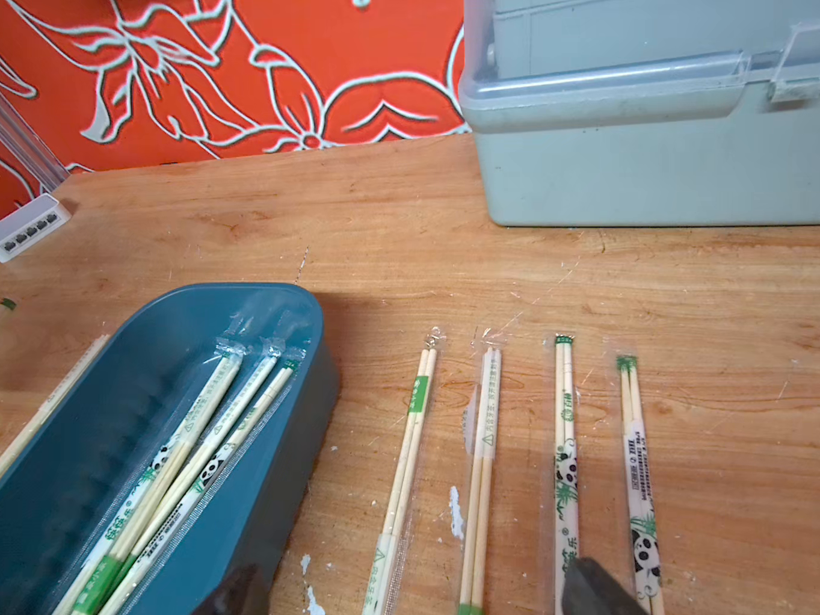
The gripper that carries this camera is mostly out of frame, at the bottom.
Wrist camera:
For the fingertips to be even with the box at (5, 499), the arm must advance 0.107 m.
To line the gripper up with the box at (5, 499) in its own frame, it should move 0.236 m to the left and 0.086 m down.
